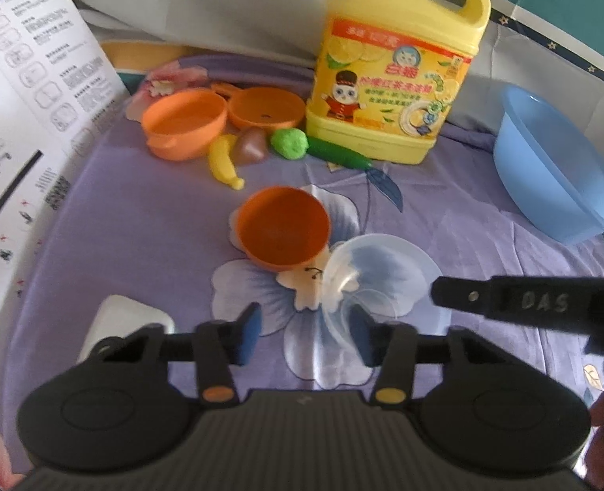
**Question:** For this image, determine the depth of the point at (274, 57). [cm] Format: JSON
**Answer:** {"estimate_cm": 30.6}

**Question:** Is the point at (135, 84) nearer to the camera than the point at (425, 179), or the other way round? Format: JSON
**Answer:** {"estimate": "point at (425, 179)"}

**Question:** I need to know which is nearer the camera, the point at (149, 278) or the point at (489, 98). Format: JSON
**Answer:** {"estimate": "point at (149, 278)"}

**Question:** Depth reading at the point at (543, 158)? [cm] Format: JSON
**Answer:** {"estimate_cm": 22.1}

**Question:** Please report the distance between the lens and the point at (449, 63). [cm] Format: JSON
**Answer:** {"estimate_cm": 20.5}

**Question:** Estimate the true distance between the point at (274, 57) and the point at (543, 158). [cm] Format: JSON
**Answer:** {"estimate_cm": 33.5}

